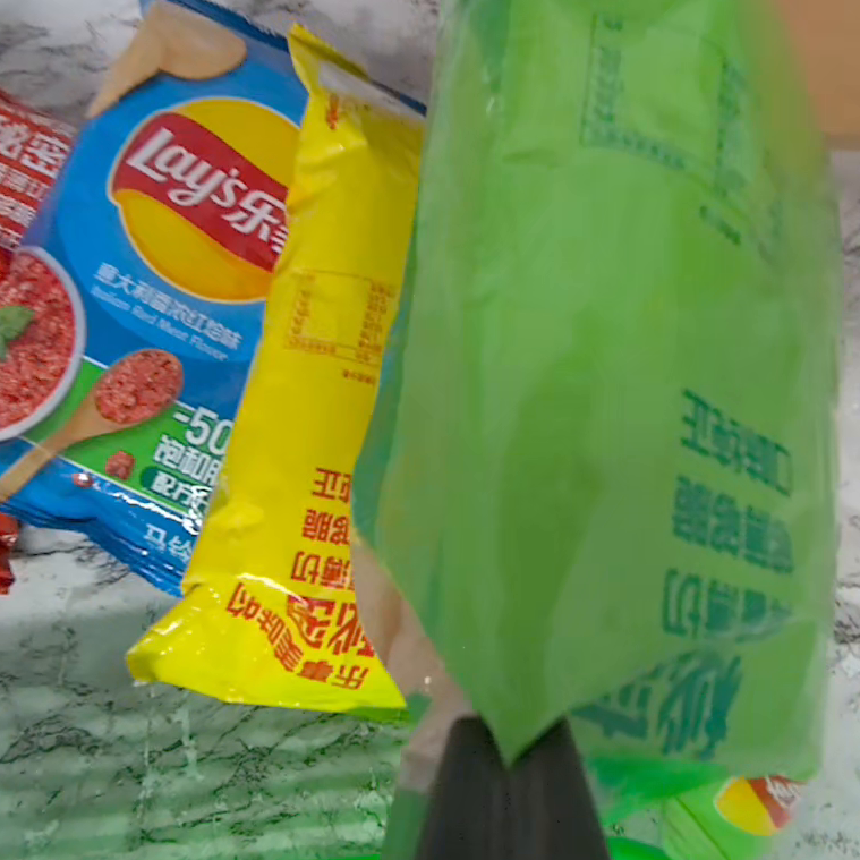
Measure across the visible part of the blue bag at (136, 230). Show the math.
Actual size ≈ 19.7 cm
Opposite edges: (12, 512), (233, 14)
Size in pixels = √((233 - 12)² + (512 - 14)²) = 545 px
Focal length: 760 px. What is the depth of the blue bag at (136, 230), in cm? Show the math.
Depth = focal length · actual size / size in pixels = 760 · 19.7 / 545 = 27.5 cm
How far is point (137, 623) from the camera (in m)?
0.316
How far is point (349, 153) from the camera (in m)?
0.245
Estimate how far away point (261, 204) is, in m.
0.292
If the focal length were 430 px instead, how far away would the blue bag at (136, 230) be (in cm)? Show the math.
Depth = focal length · actual size / size in pixels = 430 · 19.7 / 545 = 15.5 cm
